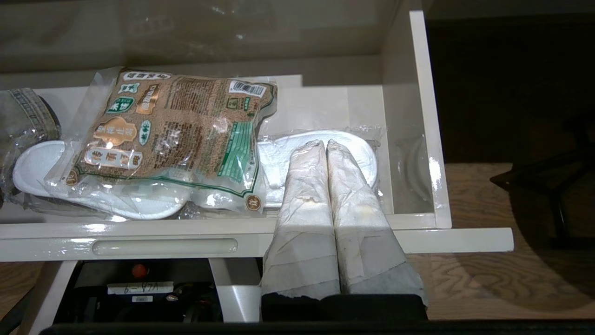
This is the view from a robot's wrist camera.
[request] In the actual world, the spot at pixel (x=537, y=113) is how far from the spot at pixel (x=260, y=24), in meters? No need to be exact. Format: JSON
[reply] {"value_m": 0.89}
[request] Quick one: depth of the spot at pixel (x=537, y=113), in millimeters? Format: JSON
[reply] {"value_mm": 878}
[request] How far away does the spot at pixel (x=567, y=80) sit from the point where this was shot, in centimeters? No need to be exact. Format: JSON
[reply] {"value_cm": 89}
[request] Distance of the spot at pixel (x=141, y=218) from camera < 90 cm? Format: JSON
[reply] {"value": true}
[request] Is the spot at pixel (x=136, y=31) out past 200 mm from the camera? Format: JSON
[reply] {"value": true}
